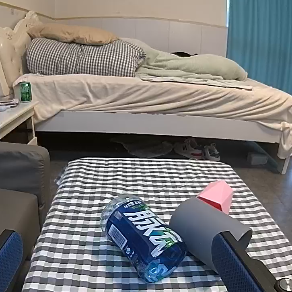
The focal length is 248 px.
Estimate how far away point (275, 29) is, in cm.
239.3
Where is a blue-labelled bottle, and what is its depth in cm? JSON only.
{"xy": [144, 237], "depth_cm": 26.9}
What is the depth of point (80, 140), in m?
2.023
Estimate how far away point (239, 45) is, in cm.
256.2
